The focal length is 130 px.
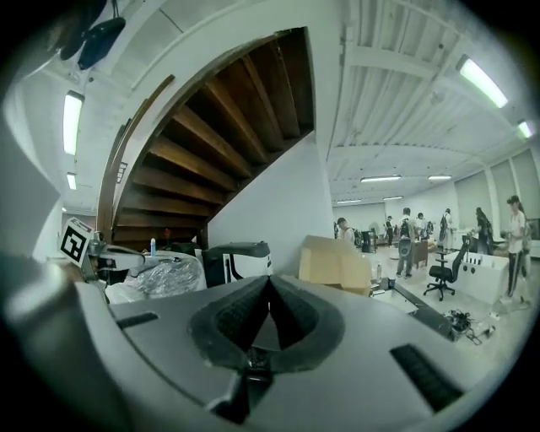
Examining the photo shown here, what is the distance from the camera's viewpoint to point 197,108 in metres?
0.66

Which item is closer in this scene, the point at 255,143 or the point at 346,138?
the point at 255,143

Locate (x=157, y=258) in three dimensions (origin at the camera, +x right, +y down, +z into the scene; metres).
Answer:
(-0.660, 0.262, 0.581)

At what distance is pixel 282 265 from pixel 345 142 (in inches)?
87.13

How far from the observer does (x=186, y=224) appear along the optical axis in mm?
1572

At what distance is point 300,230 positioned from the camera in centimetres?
151.0

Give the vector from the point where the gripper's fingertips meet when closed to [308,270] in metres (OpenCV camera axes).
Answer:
(0.284, 0.349, 0.736)

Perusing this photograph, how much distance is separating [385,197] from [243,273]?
17.695ft

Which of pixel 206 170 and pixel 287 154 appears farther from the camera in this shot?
pixel 287 154

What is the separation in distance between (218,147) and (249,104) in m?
0.44

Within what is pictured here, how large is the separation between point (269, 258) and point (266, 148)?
1296 millimetres

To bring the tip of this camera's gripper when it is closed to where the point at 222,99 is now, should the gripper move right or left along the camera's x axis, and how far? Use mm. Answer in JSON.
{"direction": "left", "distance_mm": 310}

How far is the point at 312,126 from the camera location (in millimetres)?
1434

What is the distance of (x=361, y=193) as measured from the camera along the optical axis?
388.3cm

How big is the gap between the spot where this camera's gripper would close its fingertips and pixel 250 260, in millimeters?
1076

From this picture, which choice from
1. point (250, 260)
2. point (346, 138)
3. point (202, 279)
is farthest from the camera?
point (346, 138)

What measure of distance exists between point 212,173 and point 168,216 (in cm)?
78.4

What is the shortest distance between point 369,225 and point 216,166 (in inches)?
226.15

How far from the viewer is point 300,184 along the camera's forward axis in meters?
1.53

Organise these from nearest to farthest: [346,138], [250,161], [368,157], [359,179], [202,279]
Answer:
[202,279] → [250,161] → [346,138] → [368,157] → [359,179]

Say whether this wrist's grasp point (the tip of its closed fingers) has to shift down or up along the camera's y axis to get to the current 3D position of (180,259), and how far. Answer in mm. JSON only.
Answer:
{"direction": "down", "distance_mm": 204}

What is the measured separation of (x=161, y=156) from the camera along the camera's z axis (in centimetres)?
67.7

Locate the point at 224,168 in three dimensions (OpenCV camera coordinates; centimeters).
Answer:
(-50.3, -50.7, 131.5)

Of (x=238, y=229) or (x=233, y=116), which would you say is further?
(x=238, y=229)

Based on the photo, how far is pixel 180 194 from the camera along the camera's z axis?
1.11m

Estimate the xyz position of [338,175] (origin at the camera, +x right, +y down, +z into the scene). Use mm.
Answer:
(1848, -1046, 3076)

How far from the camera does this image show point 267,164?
1578 mm
